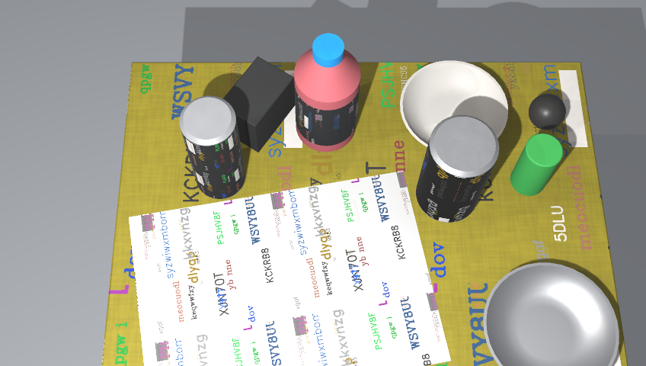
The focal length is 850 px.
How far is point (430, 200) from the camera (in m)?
0.864
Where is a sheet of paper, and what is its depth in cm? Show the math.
Location: (289, 280)
Edges: (138, 314), (427, 266)
Apparent size = sqrt((427 - 138)**2 + (314 - 266)**2) = 293 px
Actual size ~ 29.7 cm
Depth = focal length * actual size / apparent size = 850 * 29.7 / 293 = 86.2 cm
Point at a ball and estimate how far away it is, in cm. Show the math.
Location: (547, 111)
Edges: (529, 112), (565, 112)
Apparent size = 565 - 529 = 36 px
Actual size ~ 3.8 cm
Depth = focal length * actual size / apparent size = 850 * 3.8 / 36 = 89.7 cm
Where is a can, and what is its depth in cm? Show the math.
Location: (213, 146)
Edges: (188, 155), (239, 139)
Apparent size = sqrt((239 - 188)**2 + (155 - 139)**2) = 53 px
Actual size ~ 5.1 cm
Depth = focal length * actual size / apparent size = 850 * 5.1 / 53 = 81.8 cm
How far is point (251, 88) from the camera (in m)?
0.889
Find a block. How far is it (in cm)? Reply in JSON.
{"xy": [260, 102], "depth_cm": 88.2}
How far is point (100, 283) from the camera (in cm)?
162.9
